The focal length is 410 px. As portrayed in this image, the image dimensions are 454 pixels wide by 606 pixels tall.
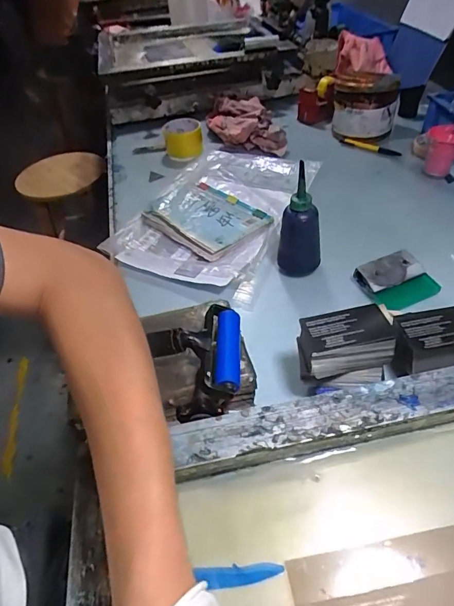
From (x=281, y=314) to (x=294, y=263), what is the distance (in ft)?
0.33

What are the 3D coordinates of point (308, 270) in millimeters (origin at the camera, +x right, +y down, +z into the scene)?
(131, -52, 658)

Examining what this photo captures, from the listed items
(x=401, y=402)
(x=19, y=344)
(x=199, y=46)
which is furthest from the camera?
(x=19, y=344)

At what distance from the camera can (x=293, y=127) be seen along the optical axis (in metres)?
1.10

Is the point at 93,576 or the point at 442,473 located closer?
the point at 93,576

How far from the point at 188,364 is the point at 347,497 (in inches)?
8.77

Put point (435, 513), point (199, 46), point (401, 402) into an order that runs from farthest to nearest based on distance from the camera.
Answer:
point (199, 46)
point (401, 402)
point (435, 513)

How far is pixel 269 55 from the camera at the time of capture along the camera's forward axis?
44.29 inches

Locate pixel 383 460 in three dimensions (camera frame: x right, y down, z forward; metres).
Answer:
(0.126, 0.127, 0.330)

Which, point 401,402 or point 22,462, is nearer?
point 401,402

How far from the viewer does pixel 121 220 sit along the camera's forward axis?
81.4 cm

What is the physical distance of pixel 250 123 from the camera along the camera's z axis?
3.130 ft

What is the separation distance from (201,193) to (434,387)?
23.86 inches

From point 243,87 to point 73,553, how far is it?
3.662 feet

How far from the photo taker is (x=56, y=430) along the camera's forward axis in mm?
1400

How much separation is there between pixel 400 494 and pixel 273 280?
388 millimetres

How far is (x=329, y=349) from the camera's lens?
42.3cm

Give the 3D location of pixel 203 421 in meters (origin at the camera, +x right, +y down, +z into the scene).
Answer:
(-0.020, 0.100, 0.345)

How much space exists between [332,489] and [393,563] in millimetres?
61

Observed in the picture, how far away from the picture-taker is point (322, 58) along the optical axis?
1084 mm

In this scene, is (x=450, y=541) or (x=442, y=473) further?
(x=442, y=473)

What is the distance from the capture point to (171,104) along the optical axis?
3.745 feet

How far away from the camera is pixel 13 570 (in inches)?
15.20
